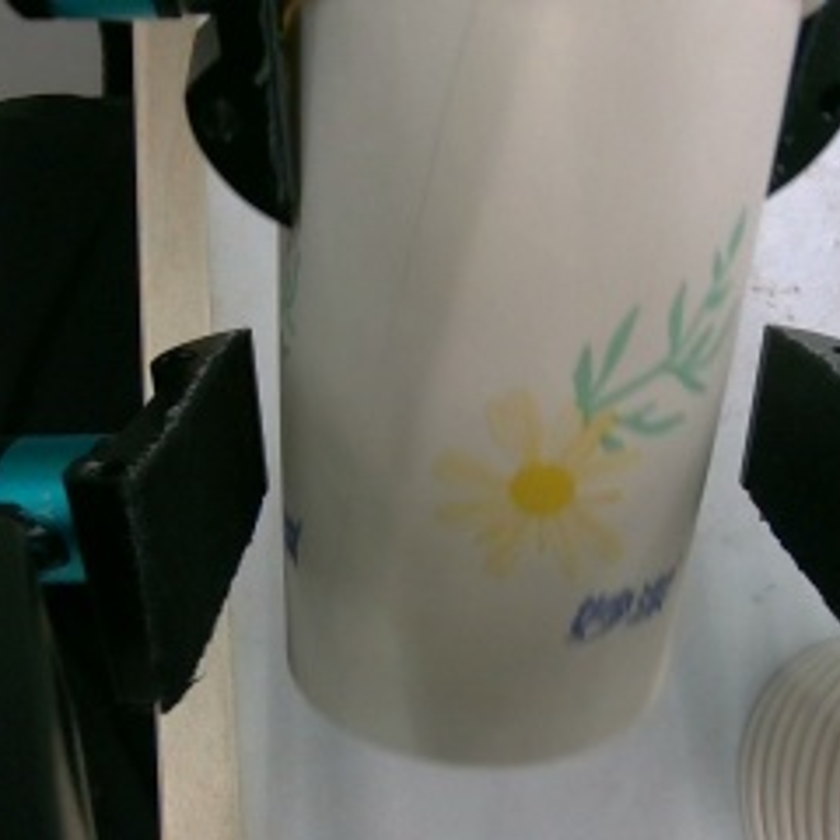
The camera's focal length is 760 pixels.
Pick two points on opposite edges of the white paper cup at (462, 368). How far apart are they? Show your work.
True span ≈ 4.3 cm
Edges: (285, 355), (721, 388)
Apparent span = √((721 - 285)² + (388 - 355)²) = 437 px
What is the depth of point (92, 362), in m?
0.28
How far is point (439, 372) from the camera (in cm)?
6.8
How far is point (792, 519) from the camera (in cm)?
8.6
